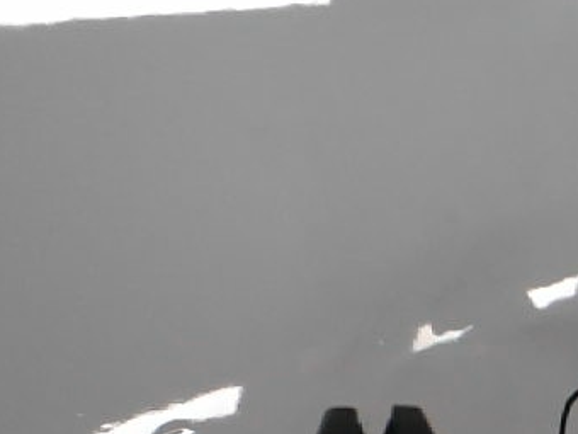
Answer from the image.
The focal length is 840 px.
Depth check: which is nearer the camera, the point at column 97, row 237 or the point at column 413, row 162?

point at column 97, row 237

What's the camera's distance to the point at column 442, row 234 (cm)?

29.6

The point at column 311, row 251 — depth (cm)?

27.5

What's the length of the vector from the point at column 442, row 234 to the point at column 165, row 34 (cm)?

11.6

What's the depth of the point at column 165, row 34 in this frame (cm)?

28.1

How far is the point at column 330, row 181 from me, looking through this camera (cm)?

28.6

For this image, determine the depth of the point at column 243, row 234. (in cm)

26.8

